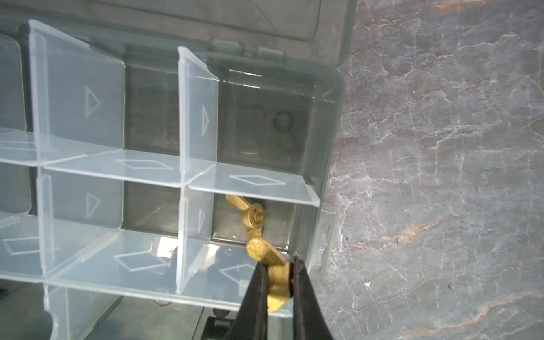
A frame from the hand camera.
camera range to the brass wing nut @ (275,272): 8.8 cm
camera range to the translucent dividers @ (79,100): 11.0 cm
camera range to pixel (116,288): 11.0 cm
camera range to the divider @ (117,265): 12.4 cm
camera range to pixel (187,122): 9.6 cm
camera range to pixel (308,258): 11.8 cm
